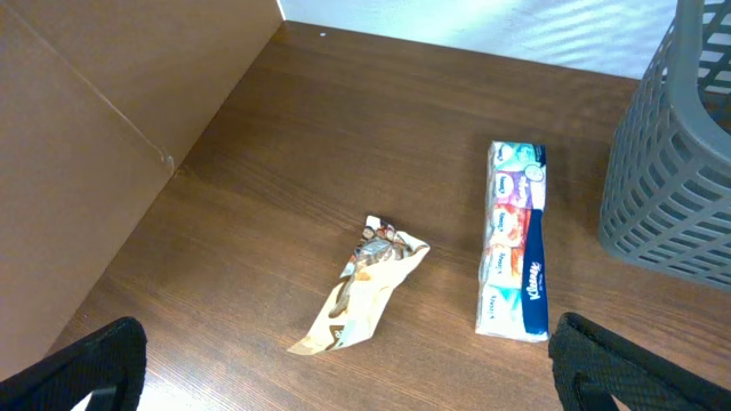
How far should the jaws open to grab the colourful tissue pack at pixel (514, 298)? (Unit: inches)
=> 2.7 in.
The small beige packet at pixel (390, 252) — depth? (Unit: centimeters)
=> 48.0 cm.
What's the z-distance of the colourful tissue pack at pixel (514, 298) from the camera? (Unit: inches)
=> 17.0 in.
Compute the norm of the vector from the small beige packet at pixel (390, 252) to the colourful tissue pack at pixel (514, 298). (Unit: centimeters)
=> 15.8 cm.
